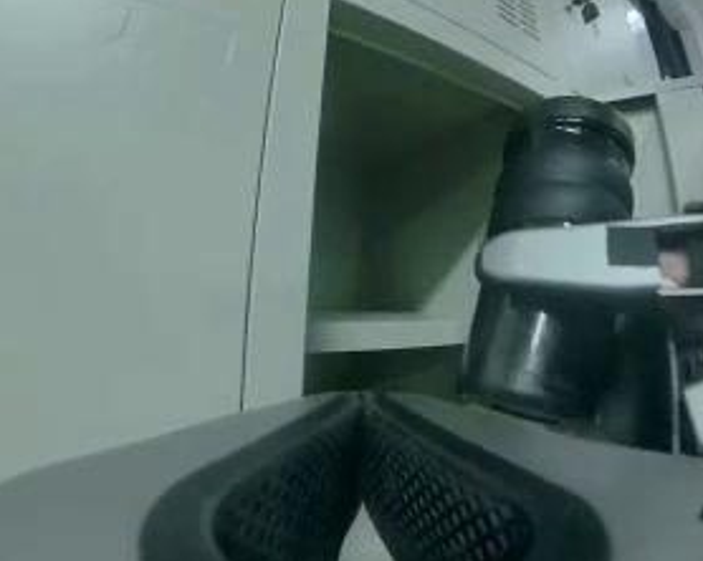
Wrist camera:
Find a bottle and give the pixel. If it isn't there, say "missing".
(560, 347)

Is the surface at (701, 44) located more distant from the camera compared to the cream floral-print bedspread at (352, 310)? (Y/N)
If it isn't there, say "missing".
missing

